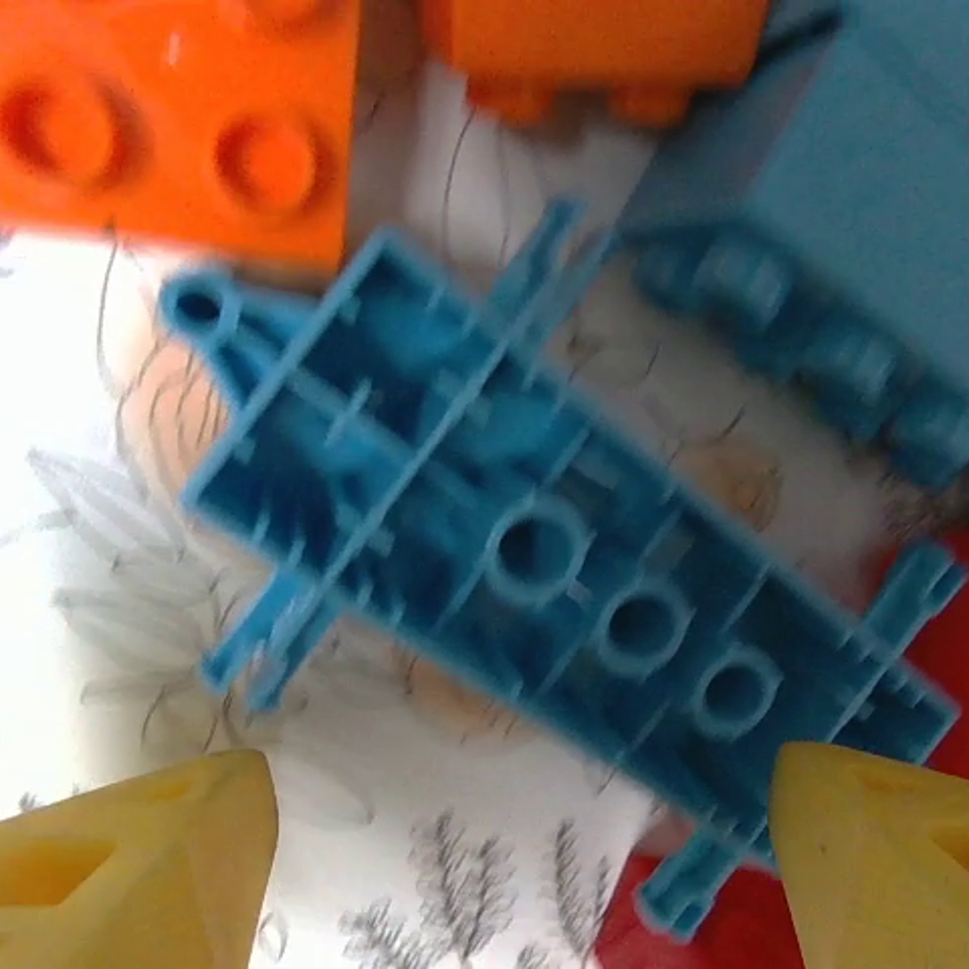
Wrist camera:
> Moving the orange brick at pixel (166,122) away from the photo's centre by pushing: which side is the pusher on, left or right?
right
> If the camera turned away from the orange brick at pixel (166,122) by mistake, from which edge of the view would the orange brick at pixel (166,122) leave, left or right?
left
